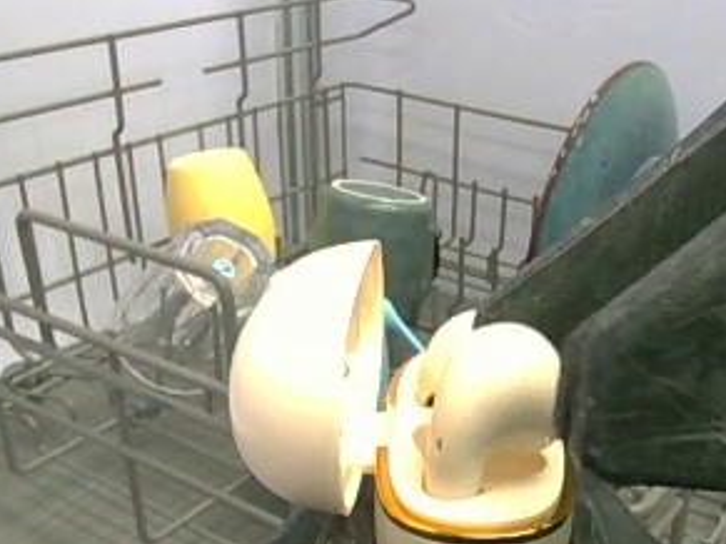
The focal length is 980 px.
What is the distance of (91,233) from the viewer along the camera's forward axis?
44.8 cm

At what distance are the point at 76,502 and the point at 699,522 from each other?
0.368 metres

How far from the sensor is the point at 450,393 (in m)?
0.105

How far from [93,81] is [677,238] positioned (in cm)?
71.8

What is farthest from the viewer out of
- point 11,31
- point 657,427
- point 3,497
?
point 11,31

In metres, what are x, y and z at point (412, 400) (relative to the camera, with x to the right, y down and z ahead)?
(0.006, 0.015, 0.113)

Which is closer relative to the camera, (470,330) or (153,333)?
(470,330)

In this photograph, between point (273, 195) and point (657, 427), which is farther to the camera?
point (273, 195)

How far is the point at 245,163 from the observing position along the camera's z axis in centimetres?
76.0

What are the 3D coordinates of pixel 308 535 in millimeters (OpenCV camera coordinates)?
(-6, 30, 111)

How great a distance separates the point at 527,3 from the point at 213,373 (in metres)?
0.419

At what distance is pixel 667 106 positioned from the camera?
65.5cm

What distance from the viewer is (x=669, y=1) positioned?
747 millimetres

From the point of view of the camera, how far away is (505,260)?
2.901 ft

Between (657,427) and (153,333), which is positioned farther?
(153,333)

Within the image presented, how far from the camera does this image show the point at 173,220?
757 mm

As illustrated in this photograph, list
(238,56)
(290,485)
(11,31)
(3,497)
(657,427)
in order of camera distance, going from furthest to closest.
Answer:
(238,56), (11,31), (3,497), (290,485), (657,427)

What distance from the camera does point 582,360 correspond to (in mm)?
83

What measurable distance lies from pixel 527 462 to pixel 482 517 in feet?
0.033

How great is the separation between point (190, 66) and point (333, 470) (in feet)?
2.579

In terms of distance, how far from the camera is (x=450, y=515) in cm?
10.1

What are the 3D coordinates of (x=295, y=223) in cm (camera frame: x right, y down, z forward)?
(-6.2, -4.5, 97.4)

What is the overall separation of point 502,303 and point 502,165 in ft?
2.485
